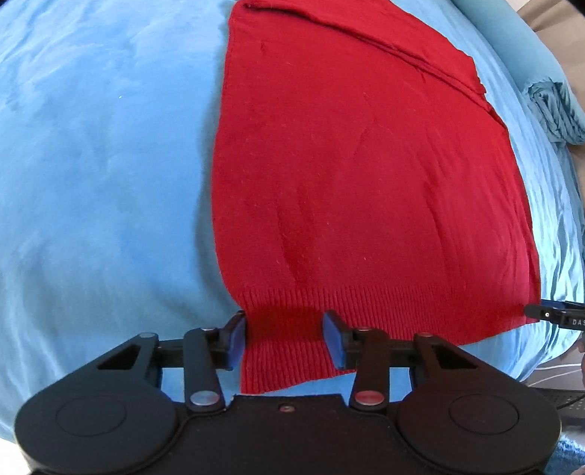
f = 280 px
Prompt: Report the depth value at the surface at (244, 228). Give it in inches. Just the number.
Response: 6.4

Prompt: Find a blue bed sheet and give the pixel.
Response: (96, 164)

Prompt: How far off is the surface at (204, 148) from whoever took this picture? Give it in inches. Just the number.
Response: 6.6

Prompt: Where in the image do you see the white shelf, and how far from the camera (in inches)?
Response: not in the image

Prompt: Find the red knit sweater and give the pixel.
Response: (358, 175)

